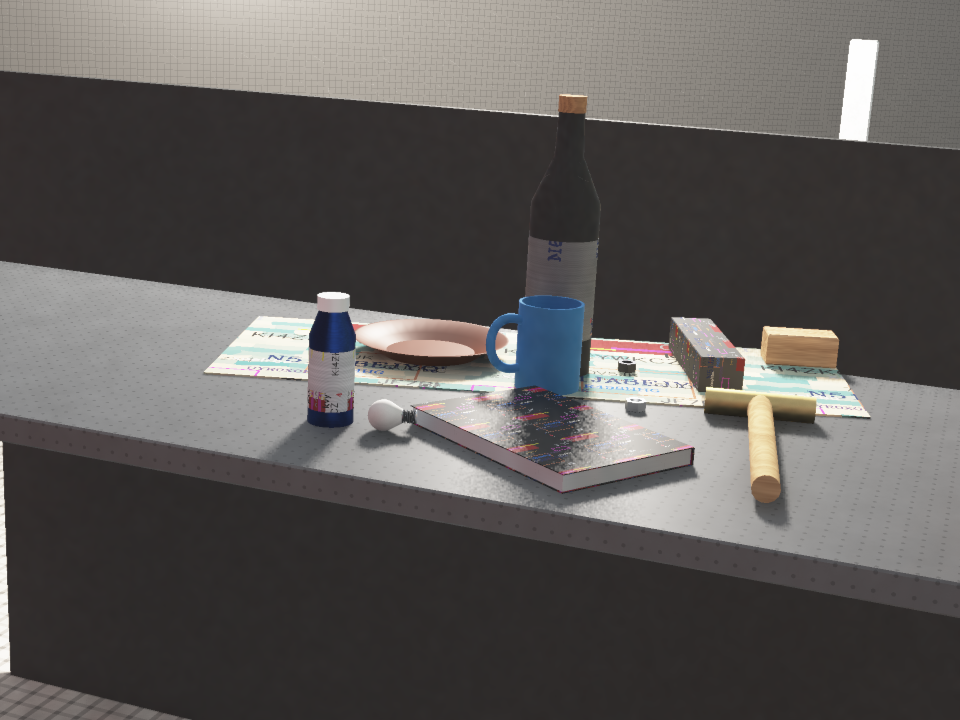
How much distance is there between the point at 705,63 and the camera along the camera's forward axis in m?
4.688

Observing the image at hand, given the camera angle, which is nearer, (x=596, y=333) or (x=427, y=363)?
(x=427, y=363)

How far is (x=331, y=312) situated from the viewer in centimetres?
132.1

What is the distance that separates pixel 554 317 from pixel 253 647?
3.974 feet

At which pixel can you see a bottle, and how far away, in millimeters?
(331, 363), 1326 millimeters

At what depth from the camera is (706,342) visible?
1579 mm

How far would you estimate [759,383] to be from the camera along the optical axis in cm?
157.1

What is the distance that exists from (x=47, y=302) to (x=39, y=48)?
2.322 m

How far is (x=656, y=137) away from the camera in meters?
2.003

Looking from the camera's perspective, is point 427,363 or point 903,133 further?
point 903,133

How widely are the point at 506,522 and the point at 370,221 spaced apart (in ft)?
3.574

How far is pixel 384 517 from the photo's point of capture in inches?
90.27

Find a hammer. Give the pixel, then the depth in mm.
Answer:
[761, 429], 1320 mm

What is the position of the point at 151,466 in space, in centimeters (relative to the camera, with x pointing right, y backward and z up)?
(-29.7, -128.3, -9.6)

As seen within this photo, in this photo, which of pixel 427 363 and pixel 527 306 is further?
pixel 427 363

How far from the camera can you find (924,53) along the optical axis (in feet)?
16.475

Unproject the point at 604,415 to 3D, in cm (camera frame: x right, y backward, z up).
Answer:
(12.0, -136.7, -5.3)

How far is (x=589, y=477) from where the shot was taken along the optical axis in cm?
121.5

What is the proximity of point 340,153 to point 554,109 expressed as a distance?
2.429 metres
